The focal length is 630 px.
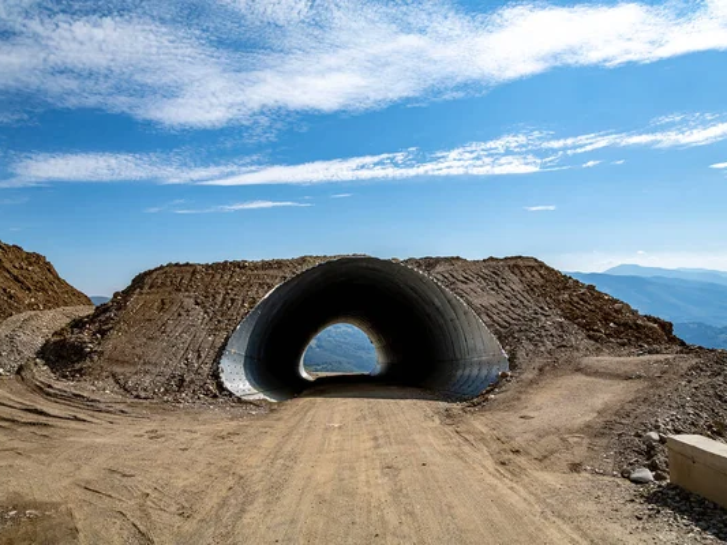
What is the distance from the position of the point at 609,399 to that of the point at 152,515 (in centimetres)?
732

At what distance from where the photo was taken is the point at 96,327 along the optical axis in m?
16.9

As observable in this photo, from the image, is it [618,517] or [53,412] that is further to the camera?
[53,412]

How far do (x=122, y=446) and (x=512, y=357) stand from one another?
9.15 metres

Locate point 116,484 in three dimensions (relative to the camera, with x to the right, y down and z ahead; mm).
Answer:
(-2788, 2396, 7060)

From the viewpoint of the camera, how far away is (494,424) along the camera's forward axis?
10294mm

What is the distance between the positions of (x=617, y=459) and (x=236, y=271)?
14916mm

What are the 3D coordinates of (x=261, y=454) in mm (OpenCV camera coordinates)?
(-1389, 2472, 8517)

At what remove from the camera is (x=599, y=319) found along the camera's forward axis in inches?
683

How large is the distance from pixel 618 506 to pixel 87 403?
10.1 metres

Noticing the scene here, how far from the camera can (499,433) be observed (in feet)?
31.2

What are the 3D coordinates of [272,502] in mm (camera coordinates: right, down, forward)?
(-920, 2312, 6314)

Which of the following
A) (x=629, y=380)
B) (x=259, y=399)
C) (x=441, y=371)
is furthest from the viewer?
(x=441, y=371)

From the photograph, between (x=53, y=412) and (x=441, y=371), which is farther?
(x=441, y=371)

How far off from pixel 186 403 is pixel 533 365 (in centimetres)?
763

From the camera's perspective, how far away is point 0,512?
6.02 m

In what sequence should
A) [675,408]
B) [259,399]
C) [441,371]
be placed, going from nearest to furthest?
[675,408]
[259,399]
[441,371]

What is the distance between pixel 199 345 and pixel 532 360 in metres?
8.10

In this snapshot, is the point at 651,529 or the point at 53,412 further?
the point at 53,412

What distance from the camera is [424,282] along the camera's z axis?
16.7 metres

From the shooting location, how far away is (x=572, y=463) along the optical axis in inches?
300

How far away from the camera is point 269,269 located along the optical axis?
68.5 ft

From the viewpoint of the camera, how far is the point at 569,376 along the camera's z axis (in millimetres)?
12875
